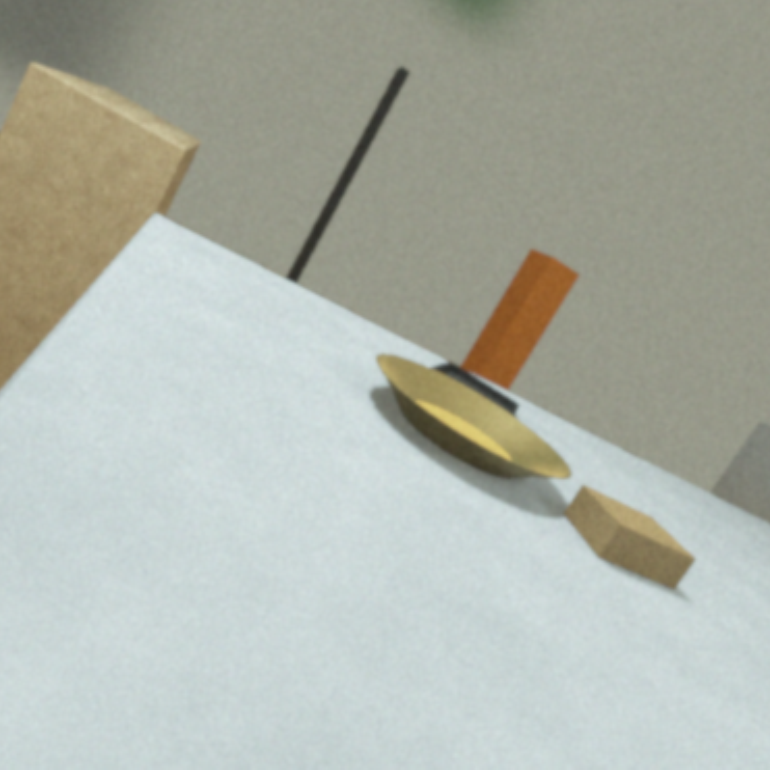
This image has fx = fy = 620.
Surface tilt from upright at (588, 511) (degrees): 1
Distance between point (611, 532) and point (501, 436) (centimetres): 13.6
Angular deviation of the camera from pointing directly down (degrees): 77
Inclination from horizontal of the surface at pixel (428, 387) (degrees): 31
